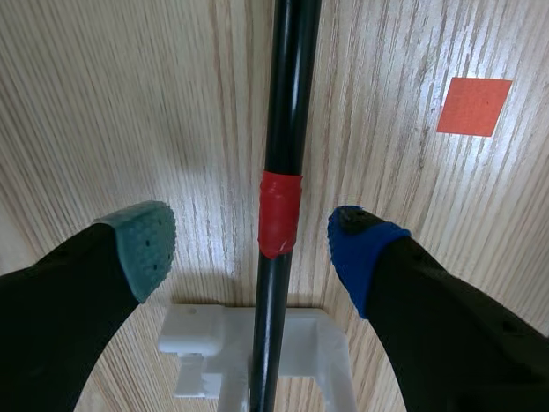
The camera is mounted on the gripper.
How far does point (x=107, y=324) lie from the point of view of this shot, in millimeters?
98 mm from the camera.
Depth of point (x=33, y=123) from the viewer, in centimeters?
Around 11.9 cm.
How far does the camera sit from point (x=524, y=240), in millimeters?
Somewhere near 139 mm.
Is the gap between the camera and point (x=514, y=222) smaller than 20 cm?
Yes.
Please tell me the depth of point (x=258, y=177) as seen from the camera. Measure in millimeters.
Point (x=258, y=177) sits about 128 mm away.
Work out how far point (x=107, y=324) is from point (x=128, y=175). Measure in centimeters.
The distance is about 5.5 cm.
